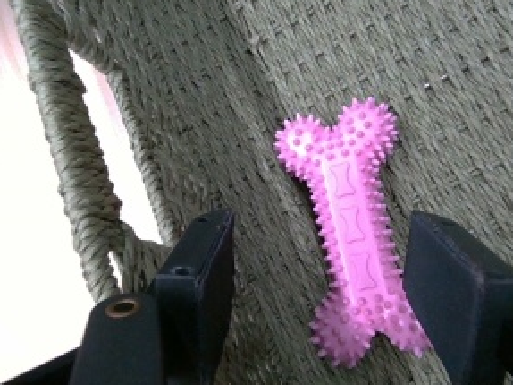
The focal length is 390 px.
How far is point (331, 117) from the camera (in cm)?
20.7
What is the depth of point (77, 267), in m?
0.24
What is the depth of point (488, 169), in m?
0.19
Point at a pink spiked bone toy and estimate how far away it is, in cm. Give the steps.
Pixel: (333, 156)
Edges: (334, 128), (369, 347)
Apparent size = √((369 − 334)² + (347 − 128)²) = 222 px
Real size ≈ 9.7 cm
Distance = focal length × real size / apparent size = 390 × 9.7 / 222 = 17.0 cm
